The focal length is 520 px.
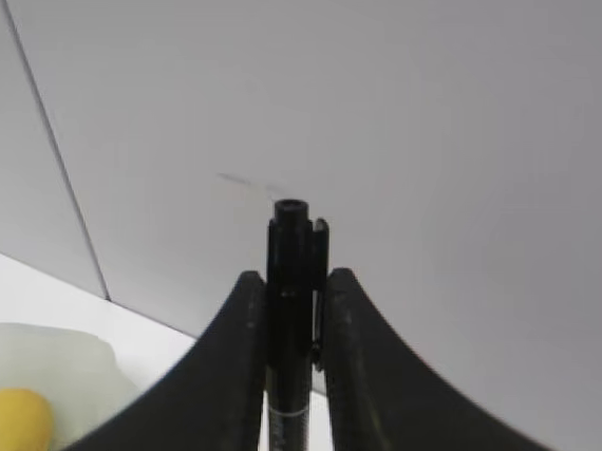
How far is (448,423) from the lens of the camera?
0.066m

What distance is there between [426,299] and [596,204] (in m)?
0.093

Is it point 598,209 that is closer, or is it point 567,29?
point 567,29

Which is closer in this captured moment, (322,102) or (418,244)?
(322,102)

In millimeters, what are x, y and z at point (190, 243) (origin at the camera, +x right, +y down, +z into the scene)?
(-66, 11, 313)

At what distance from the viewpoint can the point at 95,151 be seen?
0.974ft

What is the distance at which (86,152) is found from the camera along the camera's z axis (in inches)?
11.84

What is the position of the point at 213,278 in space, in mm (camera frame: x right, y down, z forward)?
(-54, 33, 325)

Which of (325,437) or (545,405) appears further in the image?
(325,437)

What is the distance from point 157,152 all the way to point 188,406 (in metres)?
0.221

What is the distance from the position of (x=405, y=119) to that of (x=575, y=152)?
0.059m

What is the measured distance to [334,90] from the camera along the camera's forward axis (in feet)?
0.664

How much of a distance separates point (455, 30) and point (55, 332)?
304 mm

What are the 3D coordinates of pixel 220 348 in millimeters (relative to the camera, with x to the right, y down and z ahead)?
(-13, 20, 86)

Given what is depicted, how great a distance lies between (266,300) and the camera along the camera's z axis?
10.7cm

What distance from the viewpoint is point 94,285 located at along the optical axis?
401 mm

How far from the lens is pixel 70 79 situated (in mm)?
267

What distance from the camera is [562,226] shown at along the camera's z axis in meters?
0.198

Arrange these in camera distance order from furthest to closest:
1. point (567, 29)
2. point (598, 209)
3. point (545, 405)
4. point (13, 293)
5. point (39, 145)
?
1. point (13, 293)
2. point (39, 145)
3. point (545, 405)
4. point (598, 209)
5. point (567, 29)

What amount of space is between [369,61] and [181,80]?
93 mm

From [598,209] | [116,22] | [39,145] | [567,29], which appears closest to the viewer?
[567,29]

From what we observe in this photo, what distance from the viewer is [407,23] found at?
174mm

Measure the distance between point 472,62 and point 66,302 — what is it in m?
0.350
